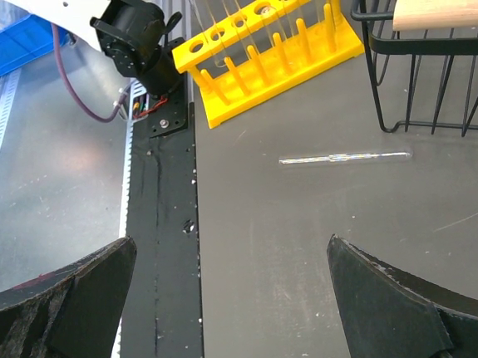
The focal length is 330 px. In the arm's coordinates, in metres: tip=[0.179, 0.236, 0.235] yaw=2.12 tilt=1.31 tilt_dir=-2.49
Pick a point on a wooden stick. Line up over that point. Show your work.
Wooden stick: at (414, 14)
Spot straight below the gripper: (310, 301)
Offset right in the picture ≈ 0.106 m
Offset up in the picture ≈ 0.137 m
Picture right, in the arm's axes = (cos(yaw), sin(yaw)) = (cos(2.12), sin(2.12)) = (-0.522, 0.853)
Picture up, in the arm's axes = (-sin(yaw), cos(yaw)) = (-0.853, -0.522)
Move = offset right * picture right + offset up * picture up = 0.106 * (-0.522, 0.853) + 0.137 * (-0.853, -0.522) = (-0.172, 0.019) m
Target = tip + move = (0.179, 0.236) + (-0.172, 0.019) = (0.007, 0.255) m
Distance to move = sqrt((-0.172)^2 + 0.019^2) = 0.173 m
Lined up before moving (within 0.02 m)? 0.173 >= 0.02, so no
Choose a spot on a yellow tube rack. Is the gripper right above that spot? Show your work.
Yellow tube rack: at (325, 45)
Spot straight below the gripper: (310, 301)
Offset right in the picture ≈ 0.053 m
Offset up in the picture ≈ 0.326 m
Picture right, in the arm's axes = (cos(yaw), sin(yaw)) = (cos(2.12), sin(2.12)) = (-0.522, 0.853)
Picture up, in the arm's axes = (-sin(yaw), cos(yaw)) = (-0.853, -0.522)
Move = offset right * picture right + offset up * picture up = 0.053 * (-0.522, 0.853) + 0.326 * (-0.853, -0.522) = (-0.306, -0.125) m
Target = tip + move = (0.179, 0.236) + (-0.306, -0.125) = (-0.127, 0.111) m
Distance to move = sqrt((-0.306)^2 + (-0.125)^2) = 0.331 m
Lined up (within 0.02 m)? 0.331 >= 0.02, so no
